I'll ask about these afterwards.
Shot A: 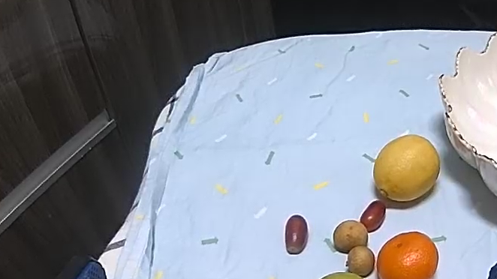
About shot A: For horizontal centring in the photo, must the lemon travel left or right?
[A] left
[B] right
A
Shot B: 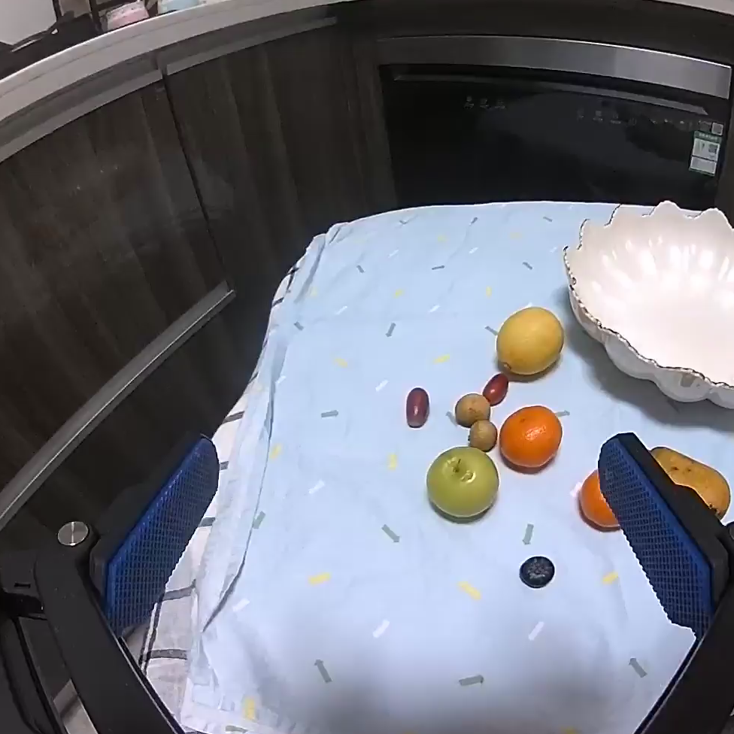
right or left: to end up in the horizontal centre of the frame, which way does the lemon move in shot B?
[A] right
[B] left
B
